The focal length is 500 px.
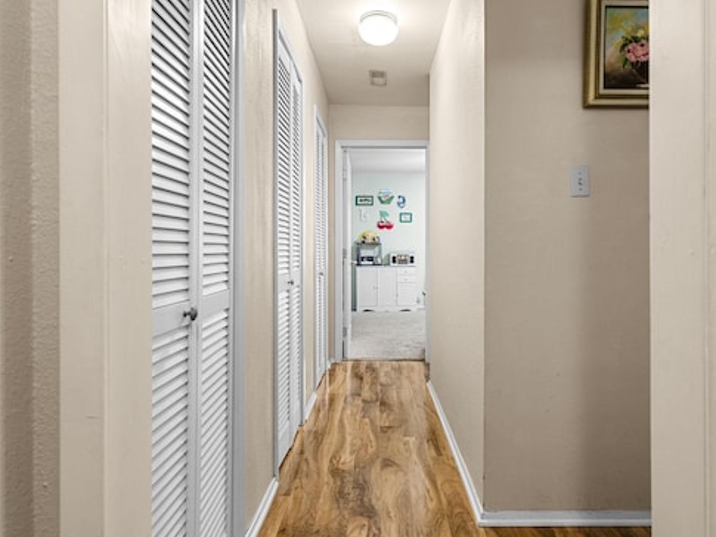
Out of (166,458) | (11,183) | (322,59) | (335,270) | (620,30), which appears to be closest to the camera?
(11,183)

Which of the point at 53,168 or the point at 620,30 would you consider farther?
the point at 620,30

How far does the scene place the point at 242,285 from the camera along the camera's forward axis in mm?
1774

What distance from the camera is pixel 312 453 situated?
2.73m

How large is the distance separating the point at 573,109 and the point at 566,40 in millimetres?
278

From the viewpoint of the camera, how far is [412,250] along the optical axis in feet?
30.4

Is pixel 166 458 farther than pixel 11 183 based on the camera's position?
Yes

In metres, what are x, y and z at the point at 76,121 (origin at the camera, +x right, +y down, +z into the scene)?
(-0.34, -0.18, 0.64)

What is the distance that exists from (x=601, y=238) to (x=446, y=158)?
54.3 inches

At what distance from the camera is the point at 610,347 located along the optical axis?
196 cm

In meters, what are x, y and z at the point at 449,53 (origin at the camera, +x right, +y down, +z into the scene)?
(0.55, -1.29, 2.99)

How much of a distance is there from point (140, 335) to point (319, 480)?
6.14ft

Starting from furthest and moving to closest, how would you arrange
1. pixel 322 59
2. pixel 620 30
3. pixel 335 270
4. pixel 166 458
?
1. pixel 335 270
2. pixel 322 59
3. pixel 620 30
4. pixel 166 458

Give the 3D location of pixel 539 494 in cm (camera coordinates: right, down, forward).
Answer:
(73, 91, 198)

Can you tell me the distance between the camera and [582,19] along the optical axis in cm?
196

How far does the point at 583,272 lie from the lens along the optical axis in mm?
1967

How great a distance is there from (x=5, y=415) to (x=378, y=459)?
2.25 m

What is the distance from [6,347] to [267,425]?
1714mm

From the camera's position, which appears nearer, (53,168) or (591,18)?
(53,168)

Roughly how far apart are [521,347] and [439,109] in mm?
2097

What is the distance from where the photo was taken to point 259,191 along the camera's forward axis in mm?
2065

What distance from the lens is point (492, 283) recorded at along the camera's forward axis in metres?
1.98

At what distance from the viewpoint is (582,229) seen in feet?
6.45
